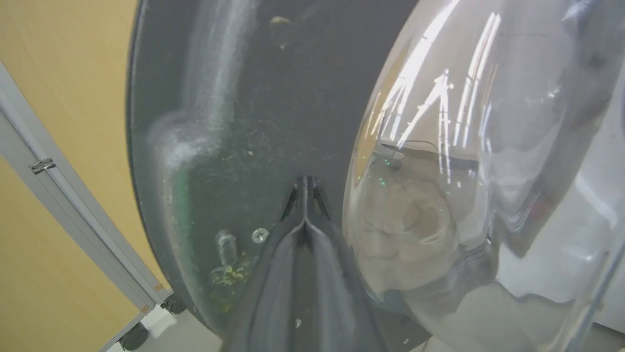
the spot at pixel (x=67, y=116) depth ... 0.320 m.
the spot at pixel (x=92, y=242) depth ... 0.396 m.
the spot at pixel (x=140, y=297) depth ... 0.482 m.
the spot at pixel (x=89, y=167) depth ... 0.356 m.
